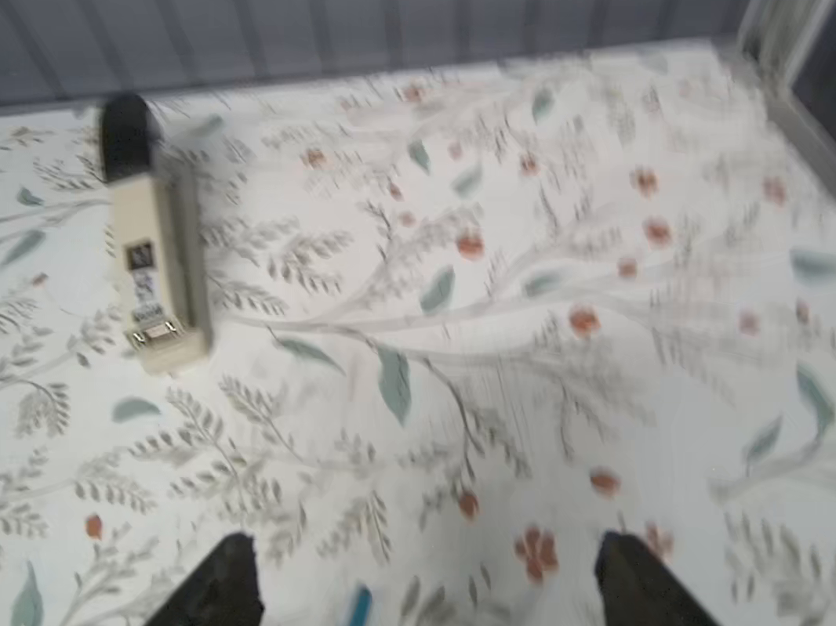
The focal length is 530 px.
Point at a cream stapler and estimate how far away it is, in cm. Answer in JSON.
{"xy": [154, 203], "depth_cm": 27.4}
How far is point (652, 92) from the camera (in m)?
0.396
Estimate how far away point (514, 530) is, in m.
0.218
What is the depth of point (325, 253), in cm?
31.1
